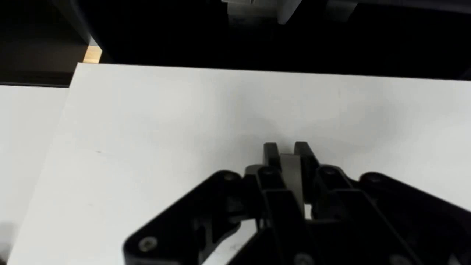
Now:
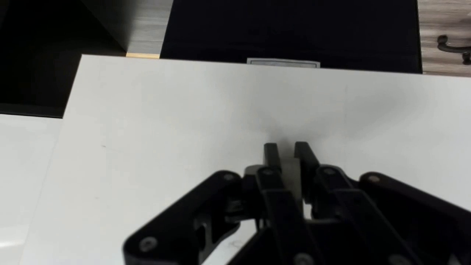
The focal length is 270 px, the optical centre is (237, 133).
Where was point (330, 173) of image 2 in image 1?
on the gripper
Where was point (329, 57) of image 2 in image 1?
out of view
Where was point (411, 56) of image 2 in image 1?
out of view
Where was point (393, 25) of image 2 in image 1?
out of view
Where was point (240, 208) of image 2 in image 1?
on the gripper
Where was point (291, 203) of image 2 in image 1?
on the gripper
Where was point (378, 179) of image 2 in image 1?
on the gripper
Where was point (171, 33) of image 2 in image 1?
out of view
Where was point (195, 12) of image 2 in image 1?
out of view
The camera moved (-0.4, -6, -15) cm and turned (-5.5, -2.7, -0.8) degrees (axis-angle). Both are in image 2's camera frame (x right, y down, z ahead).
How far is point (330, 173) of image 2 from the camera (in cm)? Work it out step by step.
In image 1: it moves with the camera, so can't triangulate
Estimated depth ≈ 12.7 cm
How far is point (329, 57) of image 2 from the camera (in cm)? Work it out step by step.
In image 1: out of view, so can't triangulate
Estimated depth ≈ 33.2 cm
